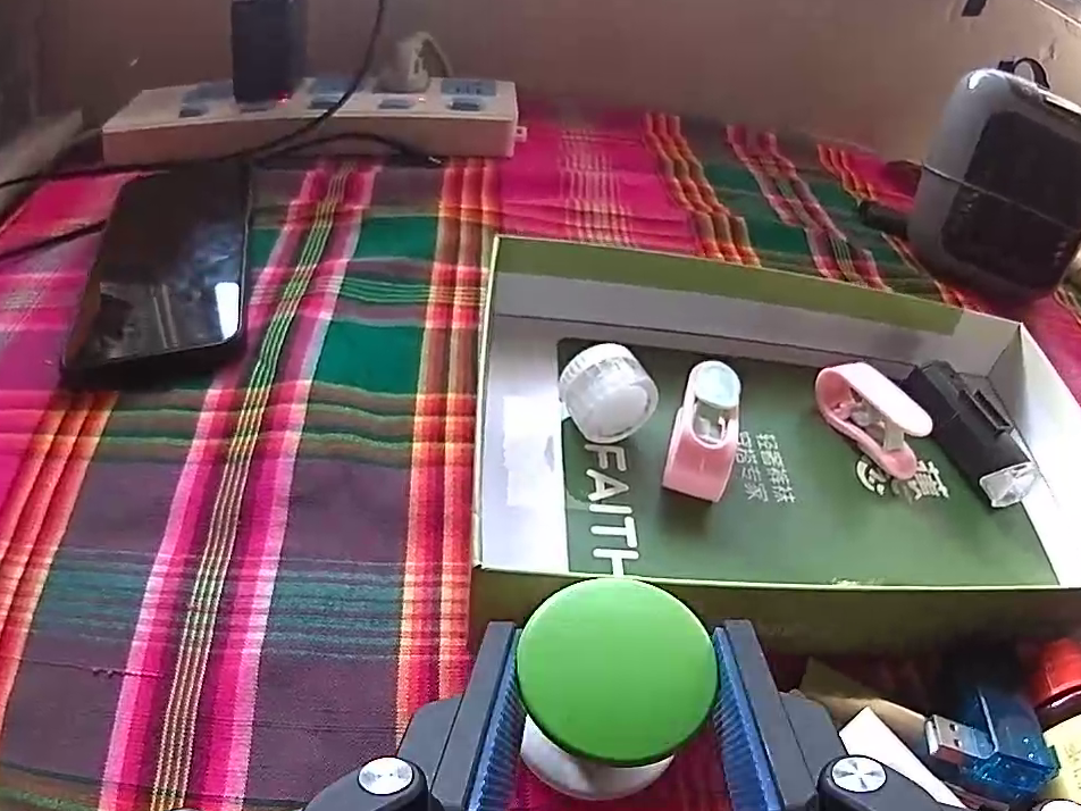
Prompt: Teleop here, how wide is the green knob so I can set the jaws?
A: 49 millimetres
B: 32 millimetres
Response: B

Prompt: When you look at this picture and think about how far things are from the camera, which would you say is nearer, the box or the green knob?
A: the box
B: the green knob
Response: B

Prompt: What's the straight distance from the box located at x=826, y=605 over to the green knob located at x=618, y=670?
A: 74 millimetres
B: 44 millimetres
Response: A

